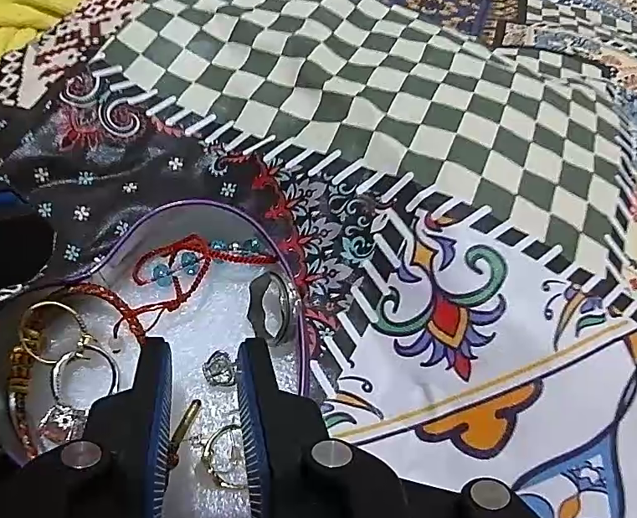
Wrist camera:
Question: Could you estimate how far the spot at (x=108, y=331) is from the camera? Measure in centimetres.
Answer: The depth is 14 centimetres.

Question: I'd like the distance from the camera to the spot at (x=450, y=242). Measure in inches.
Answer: About 7 inches.

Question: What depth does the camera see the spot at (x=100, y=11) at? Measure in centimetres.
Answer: Its depth is about 27 centimetres.

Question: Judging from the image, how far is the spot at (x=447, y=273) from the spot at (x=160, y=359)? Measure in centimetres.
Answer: Estimated: 10 centimetres.

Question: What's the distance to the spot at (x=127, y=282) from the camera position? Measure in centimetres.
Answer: Approximately 15 centimetres.

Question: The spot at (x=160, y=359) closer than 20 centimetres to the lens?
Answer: Yes

